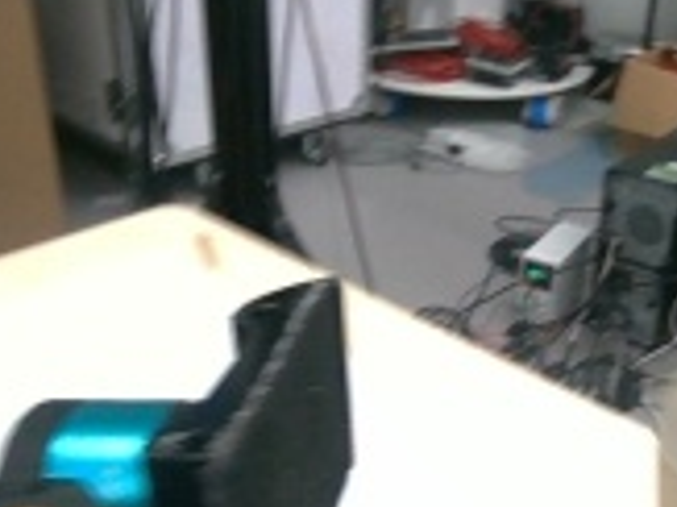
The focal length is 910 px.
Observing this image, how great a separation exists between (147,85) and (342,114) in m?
1.459

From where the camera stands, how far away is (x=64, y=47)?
2534 mm

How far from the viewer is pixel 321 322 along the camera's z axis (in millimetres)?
95

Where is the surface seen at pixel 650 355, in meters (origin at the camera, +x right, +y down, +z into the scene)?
(0.637, 0.208, 1.769)

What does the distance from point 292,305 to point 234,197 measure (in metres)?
1.526

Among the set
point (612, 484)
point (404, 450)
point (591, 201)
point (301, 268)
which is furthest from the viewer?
point (591, 201)

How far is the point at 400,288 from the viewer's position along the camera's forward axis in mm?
2068

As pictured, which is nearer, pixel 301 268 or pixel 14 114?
pixel 301 268

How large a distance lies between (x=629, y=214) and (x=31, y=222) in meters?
1.292

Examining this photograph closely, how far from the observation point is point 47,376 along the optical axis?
571 millimetres

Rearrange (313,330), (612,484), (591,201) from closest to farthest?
(313,330) → (612,484) → (591,201)

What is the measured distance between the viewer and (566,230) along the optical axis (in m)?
2.024

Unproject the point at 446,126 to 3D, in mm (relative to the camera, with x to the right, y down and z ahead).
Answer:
(366, -421, 3029)

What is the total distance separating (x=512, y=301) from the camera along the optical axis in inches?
79.35

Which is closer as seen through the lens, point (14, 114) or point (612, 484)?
point (612, 484)

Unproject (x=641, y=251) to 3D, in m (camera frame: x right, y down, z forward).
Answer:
(0.595, -0.006, 1.711)

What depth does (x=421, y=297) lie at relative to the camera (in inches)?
79.87

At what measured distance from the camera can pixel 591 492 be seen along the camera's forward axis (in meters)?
0.458

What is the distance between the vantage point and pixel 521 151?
2.825 metres

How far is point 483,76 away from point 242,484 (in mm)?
3102

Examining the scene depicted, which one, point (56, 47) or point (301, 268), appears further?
point (56, 47)

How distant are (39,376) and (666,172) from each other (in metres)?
1.394

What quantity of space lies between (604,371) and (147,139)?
953 mm
